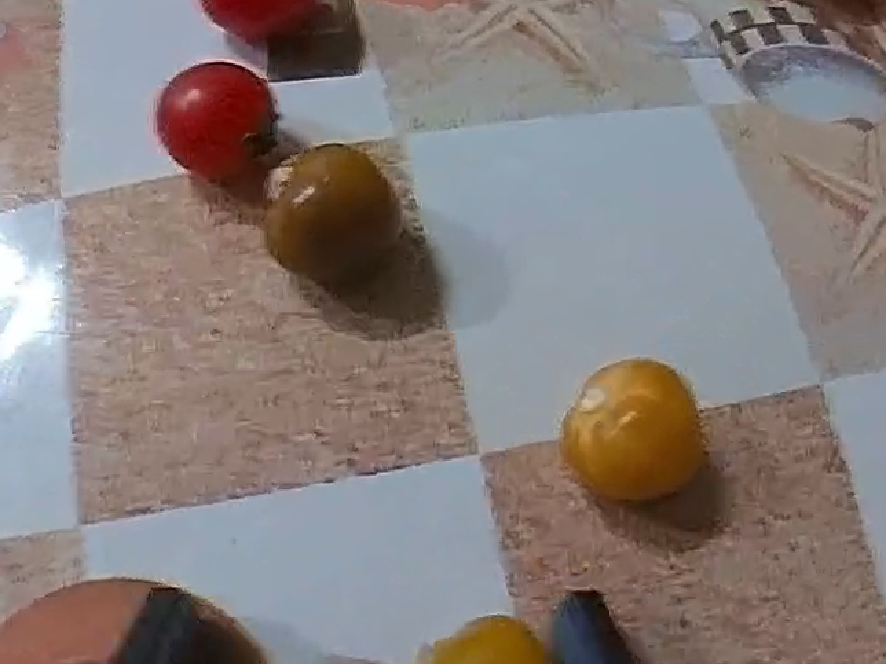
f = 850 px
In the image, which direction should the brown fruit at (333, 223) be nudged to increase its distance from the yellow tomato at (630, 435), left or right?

left

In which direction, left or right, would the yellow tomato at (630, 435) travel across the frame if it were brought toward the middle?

left

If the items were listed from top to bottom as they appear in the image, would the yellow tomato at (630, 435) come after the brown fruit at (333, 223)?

yes

